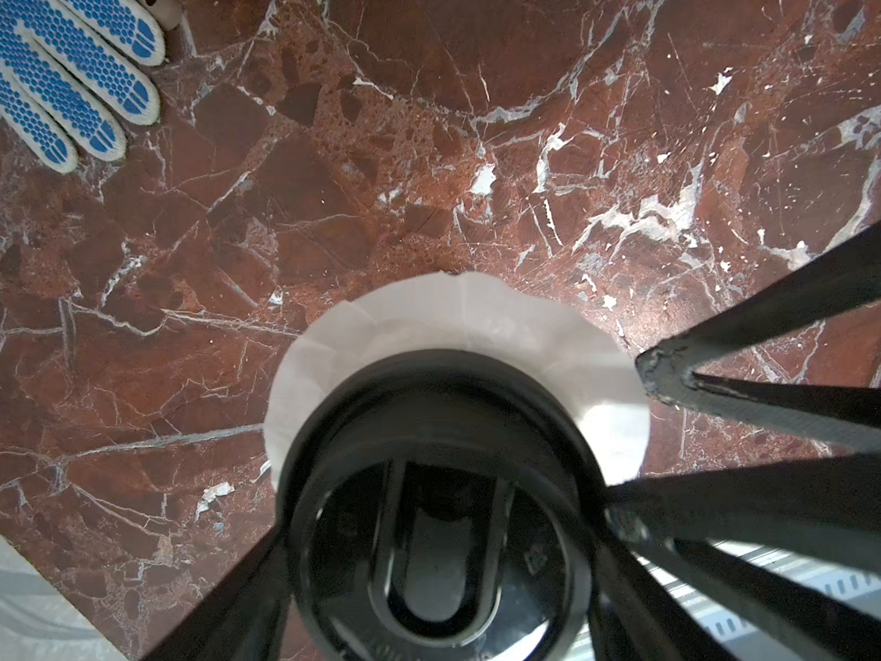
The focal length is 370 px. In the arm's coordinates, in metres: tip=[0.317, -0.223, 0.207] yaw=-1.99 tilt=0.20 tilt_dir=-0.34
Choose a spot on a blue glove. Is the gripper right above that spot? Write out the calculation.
Blue glove: at (27, 49)
Where the gripper would land: (431, 538)
Gap right in the picture: about -0.260 m
Gap up in the picture: about 0.174 m
Picture right, in the arm's axes = (cos(yaw), sin(yaw)) = (cos(-1.99), sin(-1.99)) = (-0.407, -0.913)
Picture up, in the arm's axes = (-sin(yaw), cos(yaw)) = (0.913, -0.407)
Move = gap right * picture right + gap up * picture up = -0.260 * (-0.407, -0.913) + 0.174 * (0.913, -0.407) = (0.265, 0.167) m
New position = tip + move = (0.317, -0.223) + (0.265, 0.167) = (0.582, -0.056) m
Length of the move = sqrt(0.265^2 + 0.167^2) = 0.313 m
Lined up (within 0.02 m)? 0.313 >= 0.02, so no
